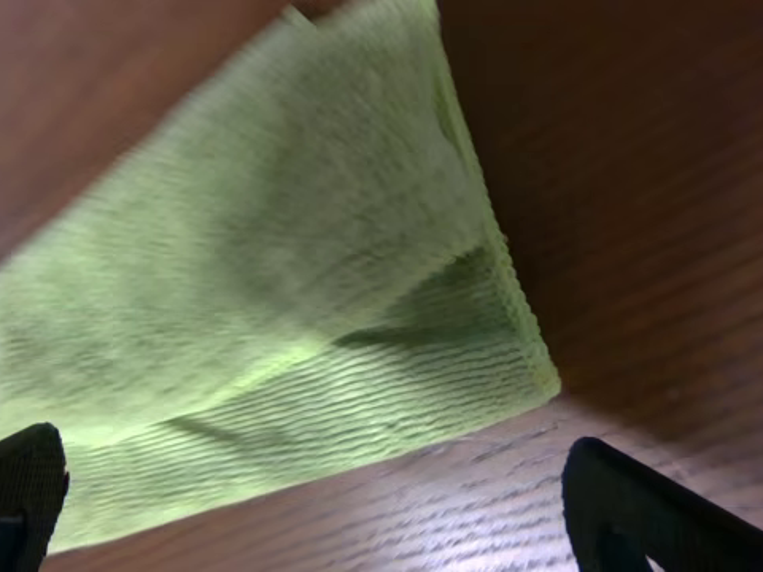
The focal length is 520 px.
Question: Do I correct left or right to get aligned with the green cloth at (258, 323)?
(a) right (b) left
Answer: b

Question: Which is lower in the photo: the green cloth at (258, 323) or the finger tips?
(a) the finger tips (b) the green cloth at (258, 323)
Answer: a

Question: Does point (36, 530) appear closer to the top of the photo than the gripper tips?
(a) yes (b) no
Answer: b

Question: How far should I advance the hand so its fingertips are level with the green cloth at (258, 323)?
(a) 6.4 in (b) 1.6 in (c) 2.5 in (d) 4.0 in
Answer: c

